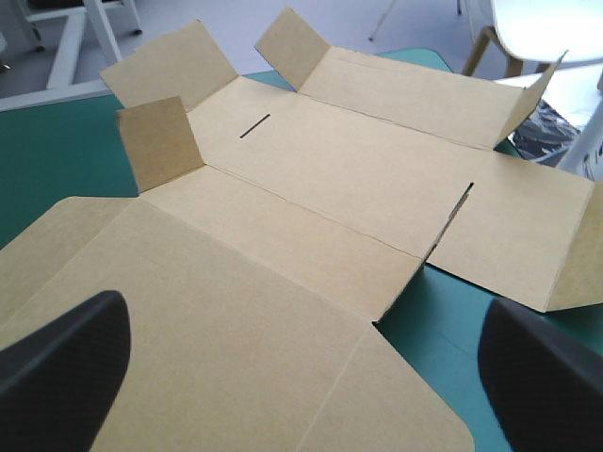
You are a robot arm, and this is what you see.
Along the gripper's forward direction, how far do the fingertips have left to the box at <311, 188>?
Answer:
It's 37.7 cm.
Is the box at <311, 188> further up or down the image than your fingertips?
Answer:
The box at <311, 188> is further up in the image.
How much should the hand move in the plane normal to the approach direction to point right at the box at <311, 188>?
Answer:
Shift 1.0 cm to the right and 9.0 cm down.
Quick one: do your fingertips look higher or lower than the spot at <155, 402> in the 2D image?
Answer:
The fingertips are higher in the 2D image.
